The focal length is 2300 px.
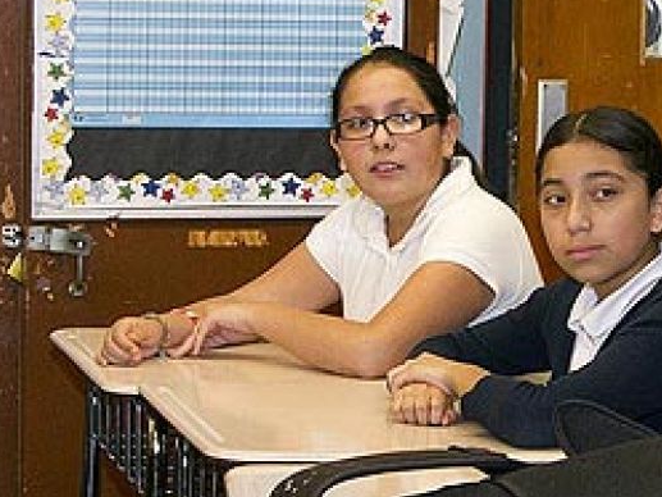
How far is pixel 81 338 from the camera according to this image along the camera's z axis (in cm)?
387

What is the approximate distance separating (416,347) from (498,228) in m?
0.24

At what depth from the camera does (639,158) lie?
3.22m

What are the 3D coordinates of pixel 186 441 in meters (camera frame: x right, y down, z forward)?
(-0.19, 0.25, 3.04)

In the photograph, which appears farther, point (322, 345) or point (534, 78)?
point (534, 78)

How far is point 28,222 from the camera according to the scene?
4222 millimetres

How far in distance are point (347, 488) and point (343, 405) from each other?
60cm

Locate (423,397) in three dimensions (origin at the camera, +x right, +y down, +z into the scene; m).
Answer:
(0.12, 0.20, 3.12)

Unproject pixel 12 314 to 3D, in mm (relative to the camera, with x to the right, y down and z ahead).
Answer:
(-585, 121, 4262)

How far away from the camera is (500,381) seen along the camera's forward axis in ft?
10.0

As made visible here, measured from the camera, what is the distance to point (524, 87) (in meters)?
4.42

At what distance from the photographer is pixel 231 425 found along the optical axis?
120 inches

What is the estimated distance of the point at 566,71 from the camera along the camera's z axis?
14.6 ft

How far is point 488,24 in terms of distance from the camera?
4447 mm

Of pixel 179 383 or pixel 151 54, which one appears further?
pixel 151 54

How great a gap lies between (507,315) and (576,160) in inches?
15.4

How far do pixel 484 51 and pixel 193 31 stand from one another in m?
0.59

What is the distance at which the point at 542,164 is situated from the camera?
10.9ft

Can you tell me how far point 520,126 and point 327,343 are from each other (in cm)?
106

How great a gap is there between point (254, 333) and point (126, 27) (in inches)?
31.8

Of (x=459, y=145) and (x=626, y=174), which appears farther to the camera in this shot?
(x=459, y=145)
